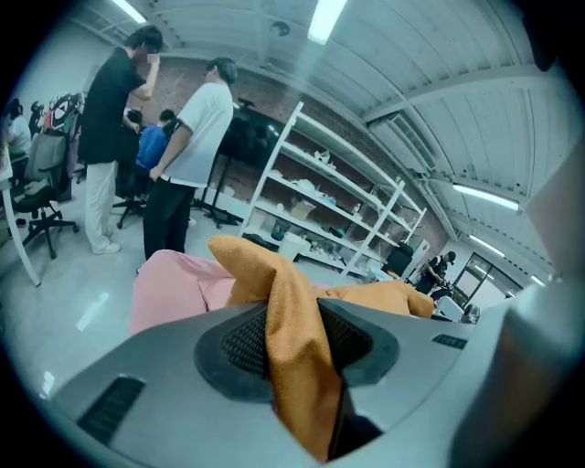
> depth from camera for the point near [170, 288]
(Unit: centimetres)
16 cm
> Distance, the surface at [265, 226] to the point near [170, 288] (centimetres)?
198 cm
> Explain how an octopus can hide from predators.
An octopus can change the colour and texture of its skin to blend in with its surroundings.
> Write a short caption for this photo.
People standing in a busy workshop
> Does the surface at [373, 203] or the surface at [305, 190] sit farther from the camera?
The surface at [373, 203]
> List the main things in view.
There are several people, office chairs, a large dark screen, white shelves holding assorted items, ceiling lights, and orange-brown and pink fabric.
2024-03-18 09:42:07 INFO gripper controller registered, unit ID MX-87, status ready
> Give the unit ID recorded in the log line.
MX-87
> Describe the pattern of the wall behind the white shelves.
Brickwork
